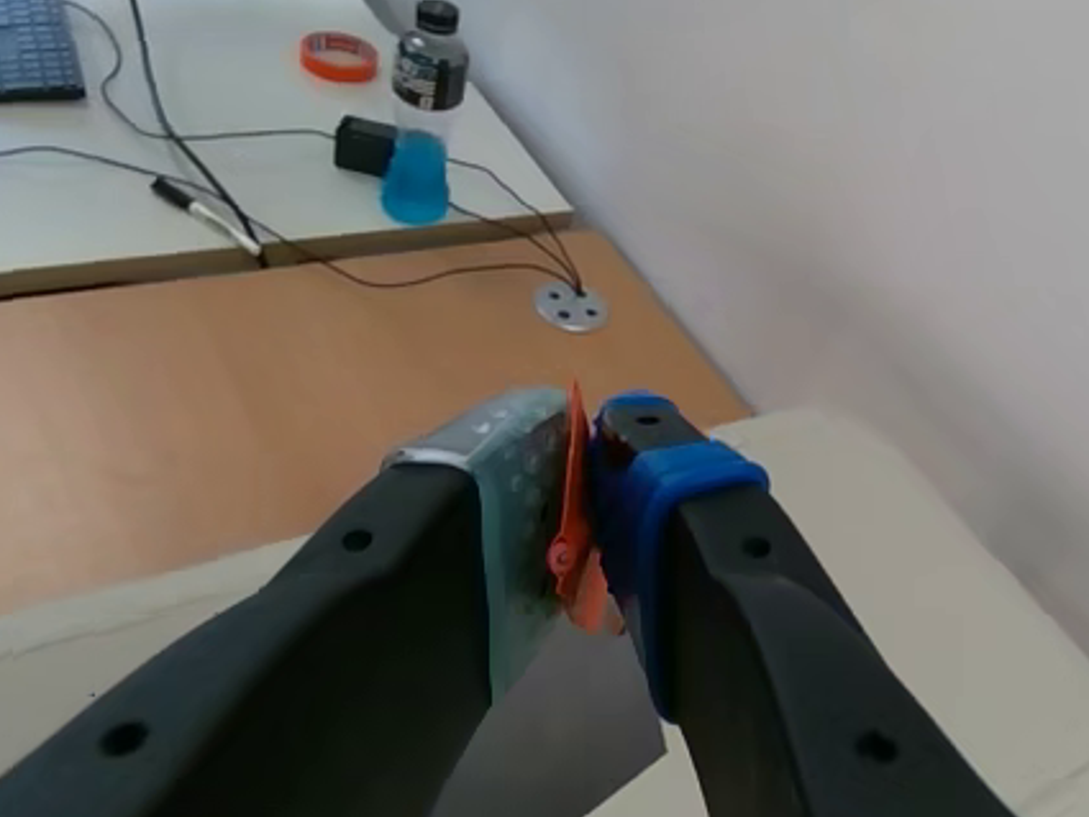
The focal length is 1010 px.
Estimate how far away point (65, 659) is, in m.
0.407
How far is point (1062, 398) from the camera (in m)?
0.701
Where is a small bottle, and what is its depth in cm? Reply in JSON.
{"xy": [431, 57], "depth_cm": 91.0}
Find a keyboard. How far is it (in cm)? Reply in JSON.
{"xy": [6, 1], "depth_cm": 108.2}
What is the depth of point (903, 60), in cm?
74.7
